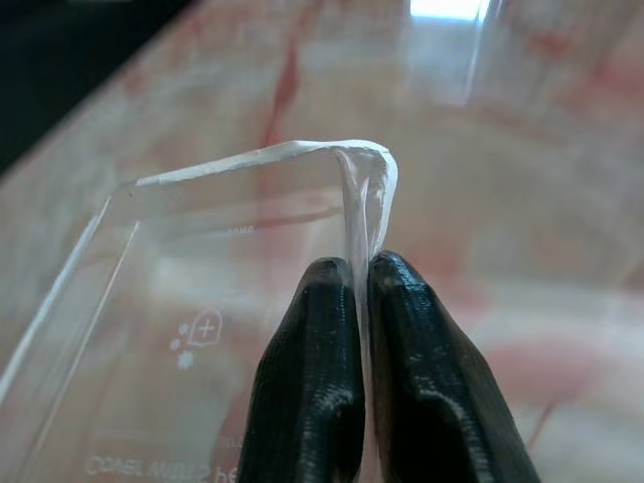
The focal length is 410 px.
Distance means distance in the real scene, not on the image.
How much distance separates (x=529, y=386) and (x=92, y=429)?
139 millimetres

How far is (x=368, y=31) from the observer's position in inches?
14.94

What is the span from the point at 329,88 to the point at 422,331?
0.262 m

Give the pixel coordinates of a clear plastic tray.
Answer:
[152, 302]

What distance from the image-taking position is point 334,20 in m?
0.409

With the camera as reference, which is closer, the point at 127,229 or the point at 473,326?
the point at 473,326

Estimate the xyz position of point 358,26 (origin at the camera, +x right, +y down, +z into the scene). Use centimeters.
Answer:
(3.1, -20.3, 39.3)

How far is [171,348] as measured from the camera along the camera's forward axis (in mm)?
148

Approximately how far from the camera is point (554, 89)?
0.280m

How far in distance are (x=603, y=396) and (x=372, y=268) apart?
95 millimetres

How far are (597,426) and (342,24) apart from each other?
0.387 metres

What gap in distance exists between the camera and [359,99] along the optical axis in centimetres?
28.1

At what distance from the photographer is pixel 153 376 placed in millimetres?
140

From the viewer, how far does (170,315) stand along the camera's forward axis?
0.159 m

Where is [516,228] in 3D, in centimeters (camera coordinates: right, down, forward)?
(8.5, -0.4, 18.3)

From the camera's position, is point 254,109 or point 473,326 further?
point 254,109

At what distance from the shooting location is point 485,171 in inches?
8.45

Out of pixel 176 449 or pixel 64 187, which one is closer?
pixel 176 449
